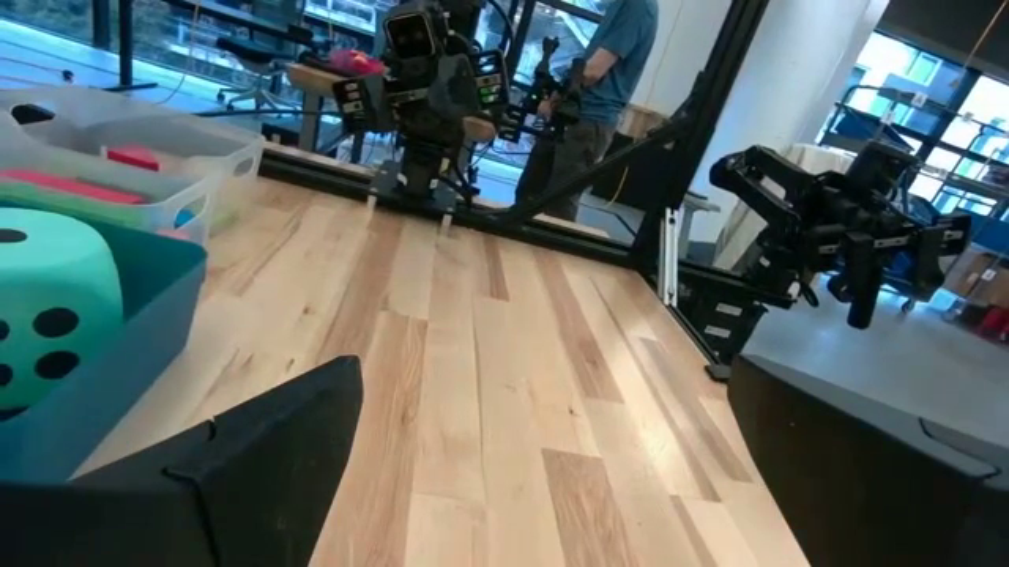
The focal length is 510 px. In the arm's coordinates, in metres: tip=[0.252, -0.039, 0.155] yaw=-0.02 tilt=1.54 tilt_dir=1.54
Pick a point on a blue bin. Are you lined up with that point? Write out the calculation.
Blue bin: at (51, 438)
Where the gripper would land, going straight down: below the image
Gap right in the image ≈ -0.170 m
Gap up in the image ≈ 0.077 m
Image right, in the arm's axes = (cos(yaw), sin(yaw)) = (cos(-0.02), sin(-0.02)) = (1.000, -0.020)
Image up, in the arm's axes = (-sin(yaw), cos(yaw)) = (0.020, 1.000)
Move = gap right × image right + gap up × image up = -0.170 × (1.000, -0.020) + 0.077 × (0.020, 1.000) = (-0.168, 0.080) m
New position = tip + move = (0.252, -0.039) + (-0.168, 0.080) = (0.084, 0.041) m
Distance to move = √((-0.168)² + 0.080²) = 0.186 m
Lined up (within 0.02 m)? 0.186 ≥ 0.02, so no
